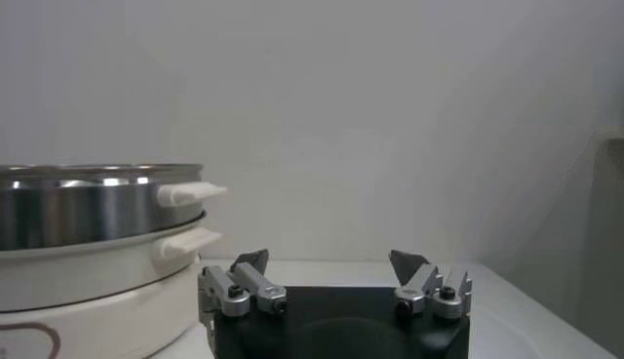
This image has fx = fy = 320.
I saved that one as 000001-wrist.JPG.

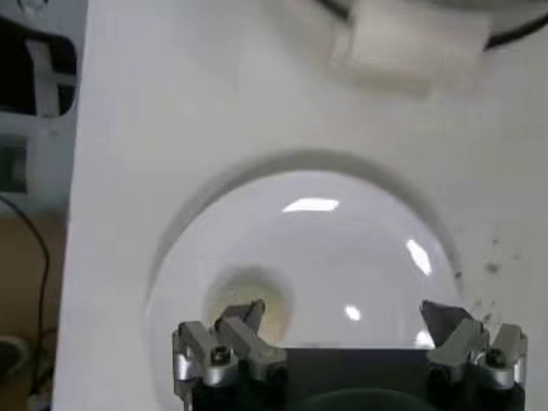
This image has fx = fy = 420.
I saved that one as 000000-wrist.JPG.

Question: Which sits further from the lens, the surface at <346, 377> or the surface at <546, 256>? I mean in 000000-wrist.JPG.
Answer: It's the surface at <546, 256>.

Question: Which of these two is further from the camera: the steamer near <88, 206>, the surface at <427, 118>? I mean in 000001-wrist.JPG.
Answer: The surface at <427, 118> is further.

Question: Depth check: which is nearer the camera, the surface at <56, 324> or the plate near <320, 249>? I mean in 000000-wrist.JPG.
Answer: the plate near <320, 249>

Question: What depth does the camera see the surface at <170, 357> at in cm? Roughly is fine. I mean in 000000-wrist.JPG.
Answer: 42 cm or so.

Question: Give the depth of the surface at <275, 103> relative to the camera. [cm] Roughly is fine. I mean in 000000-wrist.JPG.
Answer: It's 43 cm away.

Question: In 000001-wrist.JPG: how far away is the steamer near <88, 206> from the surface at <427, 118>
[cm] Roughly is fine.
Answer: Straight line: 59 cm.

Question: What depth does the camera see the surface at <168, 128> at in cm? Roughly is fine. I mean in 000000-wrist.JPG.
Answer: It's about 44 cm away.

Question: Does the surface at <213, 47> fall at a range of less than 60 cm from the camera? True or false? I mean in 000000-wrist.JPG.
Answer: true

